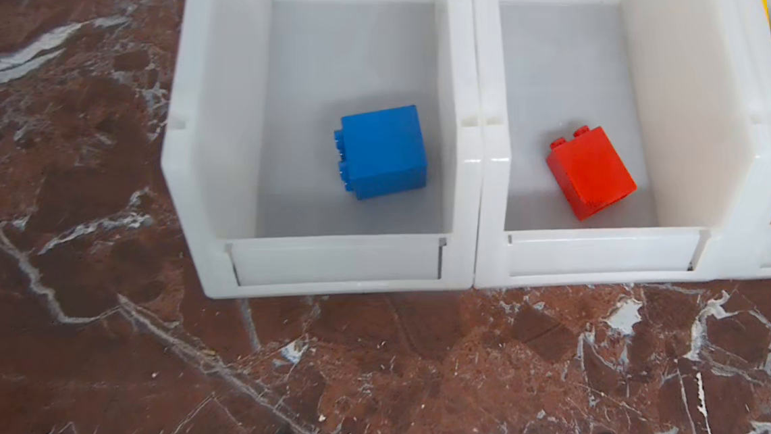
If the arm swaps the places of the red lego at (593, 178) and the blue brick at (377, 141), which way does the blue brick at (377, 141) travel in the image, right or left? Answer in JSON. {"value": "right"}
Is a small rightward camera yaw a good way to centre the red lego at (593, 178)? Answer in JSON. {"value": "yes"}
